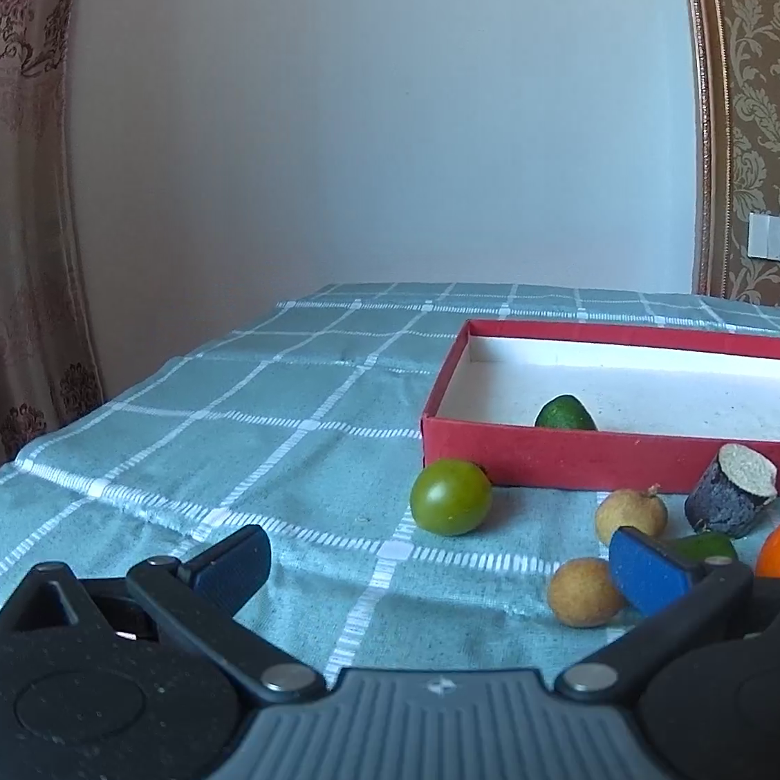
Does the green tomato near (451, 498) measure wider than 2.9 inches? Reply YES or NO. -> NO
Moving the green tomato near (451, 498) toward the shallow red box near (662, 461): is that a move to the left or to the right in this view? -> right
